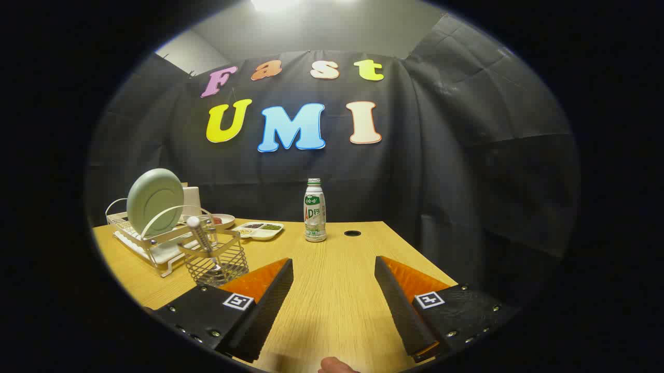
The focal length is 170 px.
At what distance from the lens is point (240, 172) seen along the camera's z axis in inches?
29.41

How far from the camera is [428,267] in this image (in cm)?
25.5

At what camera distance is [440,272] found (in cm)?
22.6

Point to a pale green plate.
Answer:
(154, 201)

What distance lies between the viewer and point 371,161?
2.566 ft

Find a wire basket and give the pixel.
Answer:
(213, 261)

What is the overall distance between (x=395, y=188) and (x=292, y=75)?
38.01 inches

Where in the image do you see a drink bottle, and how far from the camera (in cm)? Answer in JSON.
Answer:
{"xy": [314, 210], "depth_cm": 44.4}

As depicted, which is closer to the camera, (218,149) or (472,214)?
(472,214)

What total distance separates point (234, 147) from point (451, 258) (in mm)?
1185

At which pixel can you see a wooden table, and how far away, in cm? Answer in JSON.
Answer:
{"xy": [337, 311], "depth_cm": 16.3}

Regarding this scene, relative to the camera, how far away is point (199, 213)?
56.2cm

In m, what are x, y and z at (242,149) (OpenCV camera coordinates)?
(-0.482, -0.253, 0.744)

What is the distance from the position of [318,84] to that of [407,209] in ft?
2.987

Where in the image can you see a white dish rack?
(151, 244)

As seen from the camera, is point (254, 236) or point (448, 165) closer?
point (254, 236)

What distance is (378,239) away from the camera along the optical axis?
46.2 centimetres

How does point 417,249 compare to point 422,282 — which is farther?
point 417,249

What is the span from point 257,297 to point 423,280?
112mm

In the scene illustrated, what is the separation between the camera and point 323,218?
1.531ft

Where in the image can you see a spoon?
(200, 233)

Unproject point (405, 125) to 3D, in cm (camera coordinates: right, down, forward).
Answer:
(35.6, -40.5, 77.2)

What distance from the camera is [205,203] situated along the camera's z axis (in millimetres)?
724
